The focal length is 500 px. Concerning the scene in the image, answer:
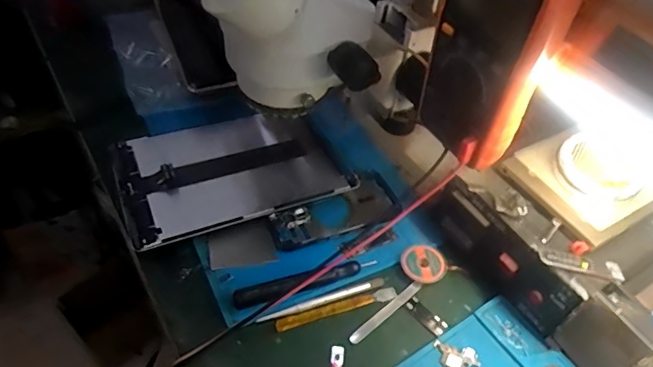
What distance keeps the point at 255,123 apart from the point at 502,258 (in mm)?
344

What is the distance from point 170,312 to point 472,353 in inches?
10.82

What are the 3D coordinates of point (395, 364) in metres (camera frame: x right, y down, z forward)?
(0.060, 0.157, 0.434)

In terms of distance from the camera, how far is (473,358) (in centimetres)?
44.3

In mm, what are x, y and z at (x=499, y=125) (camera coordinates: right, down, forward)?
(131, -43, 376)

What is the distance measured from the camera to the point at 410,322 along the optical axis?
1.532 ft

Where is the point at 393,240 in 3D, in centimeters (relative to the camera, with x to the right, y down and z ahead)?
(7.0, 6.0, 52.1)

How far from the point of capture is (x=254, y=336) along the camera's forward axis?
0.441 meters

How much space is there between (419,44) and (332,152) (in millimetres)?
189

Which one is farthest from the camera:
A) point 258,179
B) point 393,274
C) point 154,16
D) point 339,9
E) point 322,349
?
point 154,16

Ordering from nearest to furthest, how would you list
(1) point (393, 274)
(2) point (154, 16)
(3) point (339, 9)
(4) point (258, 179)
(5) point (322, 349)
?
(3) point (339, 9) < (5) point (322, 349) < (1) point (393, 274) < (4) point (258, 179) < (2) point (154, 16)

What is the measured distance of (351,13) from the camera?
396 mm

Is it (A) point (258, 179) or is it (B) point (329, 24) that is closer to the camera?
(B) point (329, 24)

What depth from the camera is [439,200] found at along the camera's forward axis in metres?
0.527

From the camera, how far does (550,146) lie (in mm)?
481

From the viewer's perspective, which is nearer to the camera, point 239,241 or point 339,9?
point 339,9

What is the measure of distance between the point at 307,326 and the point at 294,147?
0.221 metres

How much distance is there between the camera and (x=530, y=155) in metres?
0.478

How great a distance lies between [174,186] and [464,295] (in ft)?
1.054

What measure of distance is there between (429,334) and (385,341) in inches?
1.72

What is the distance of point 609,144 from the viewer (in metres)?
0.545

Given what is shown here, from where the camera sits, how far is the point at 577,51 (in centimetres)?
35.2

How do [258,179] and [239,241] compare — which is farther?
[258,179]
